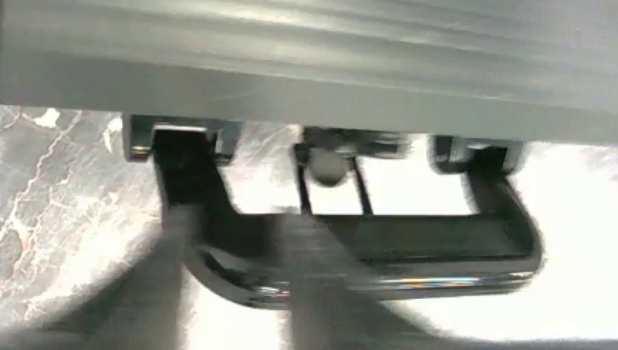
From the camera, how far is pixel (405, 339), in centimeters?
Approx. 7.4 centimeters

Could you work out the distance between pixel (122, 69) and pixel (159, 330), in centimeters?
Approx. 5.1 centimeters

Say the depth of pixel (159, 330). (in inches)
Approx. 3.4 inches

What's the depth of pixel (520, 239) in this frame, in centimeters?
Approx. 21.4 centimeters

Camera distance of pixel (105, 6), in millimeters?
Approx. 105 millimeters

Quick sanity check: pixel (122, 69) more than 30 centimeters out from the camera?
No

